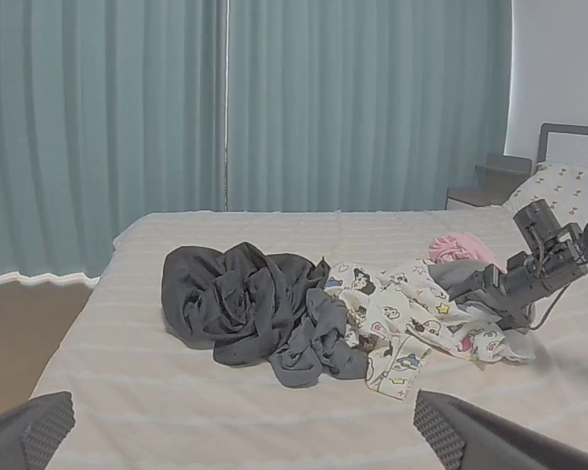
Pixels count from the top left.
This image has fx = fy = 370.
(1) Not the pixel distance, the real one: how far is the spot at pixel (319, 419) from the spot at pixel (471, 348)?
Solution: 0.308 metres
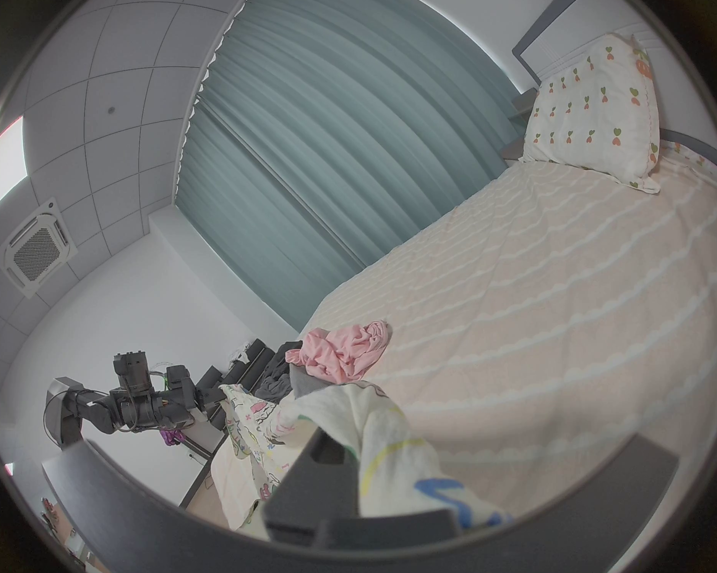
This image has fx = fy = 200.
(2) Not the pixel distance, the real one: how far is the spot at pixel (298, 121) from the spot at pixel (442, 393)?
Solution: 1.762 metres
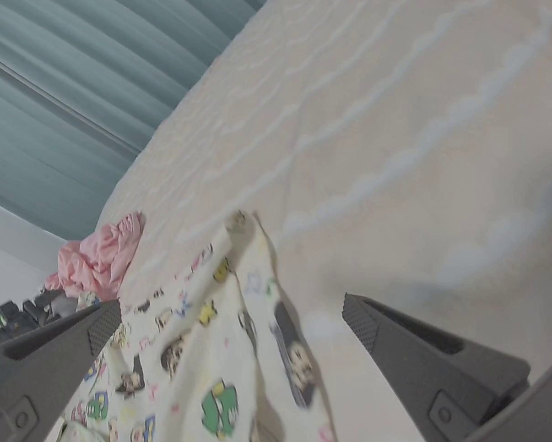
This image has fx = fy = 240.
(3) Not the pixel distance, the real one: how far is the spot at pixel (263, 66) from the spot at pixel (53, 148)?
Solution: 1.846 metres
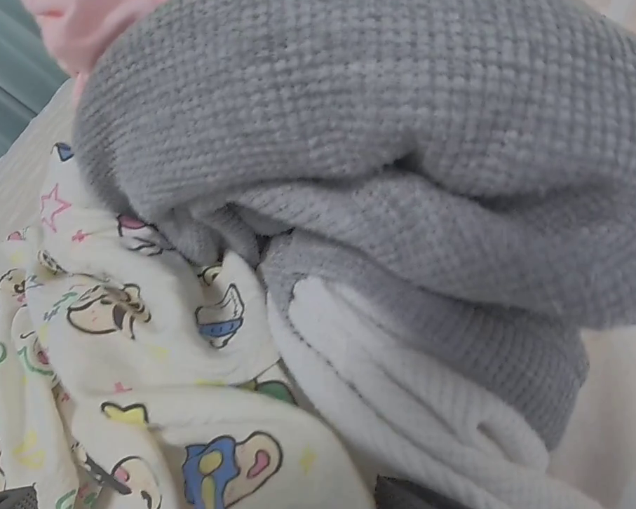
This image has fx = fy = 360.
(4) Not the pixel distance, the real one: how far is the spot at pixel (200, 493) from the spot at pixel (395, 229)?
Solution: 0.092 metres
